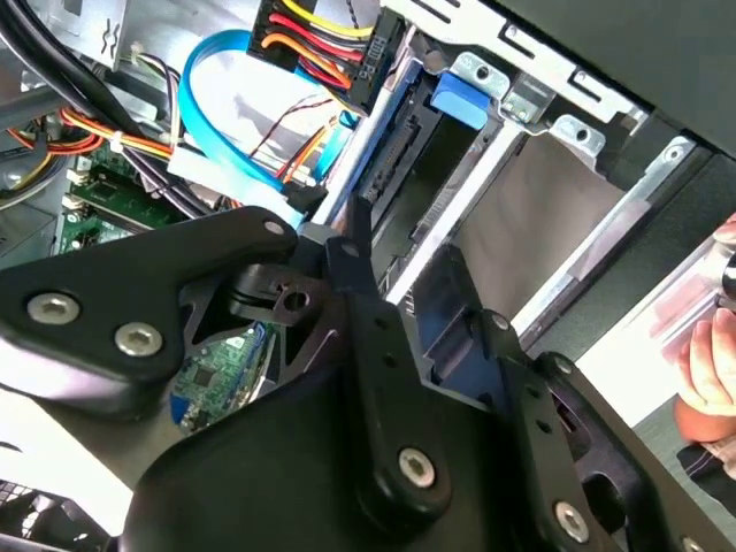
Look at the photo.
depth reading for the point at column 351, row 492 = 0.06 meters
sensor-to-point at column 31, row 29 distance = 0.16 meters
the point at column 253, row 176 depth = 0.12 meters
closer to camera (the point at column 135, row 418 vs the point at column 18, row 188) = the point at column 135, row 418
lens-to-point at column 273, row 500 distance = 0.06 meters
the point at column 397, row 477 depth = 0.06 meters
